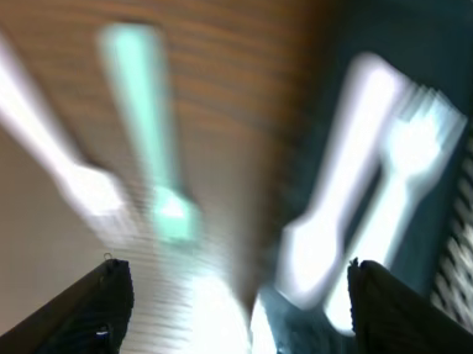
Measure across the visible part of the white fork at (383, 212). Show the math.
Real size ≈ 16.7 cm
Edge pixels: (330, 320), (442, 96)
Size in the image = √((442 − 330)² + (320 − 96)²) = 250 px
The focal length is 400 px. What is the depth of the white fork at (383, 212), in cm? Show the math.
Depth = focal length × real size / size in the image = 400 × 16.7 / 250 = 26.7 cm
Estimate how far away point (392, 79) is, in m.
0.250
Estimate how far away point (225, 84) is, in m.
0.248
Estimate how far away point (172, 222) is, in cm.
25.7
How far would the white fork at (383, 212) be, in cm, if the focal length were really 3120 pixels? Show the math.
Depth = focal length × real size / size in the image = 3120 × 16.7 / 250 = 208.4 cm
